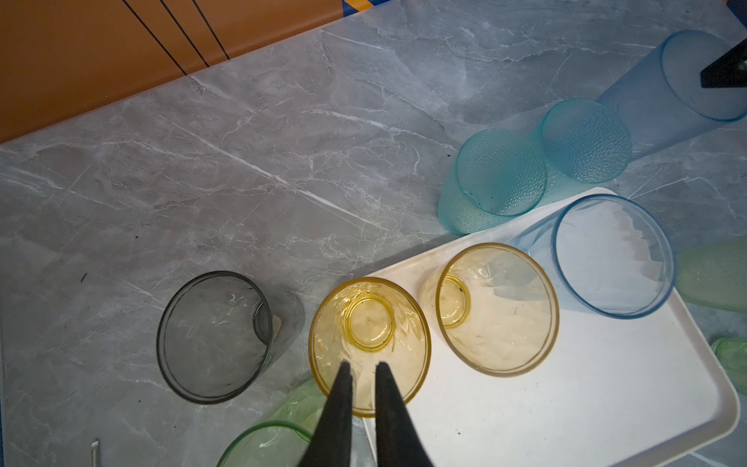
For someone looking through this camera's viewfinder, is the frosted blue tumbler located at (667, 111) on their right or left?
right
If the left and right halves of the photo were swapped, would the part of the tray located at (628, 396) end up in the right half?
no
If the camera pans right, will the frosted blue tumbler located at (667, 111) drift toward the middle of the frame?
yes
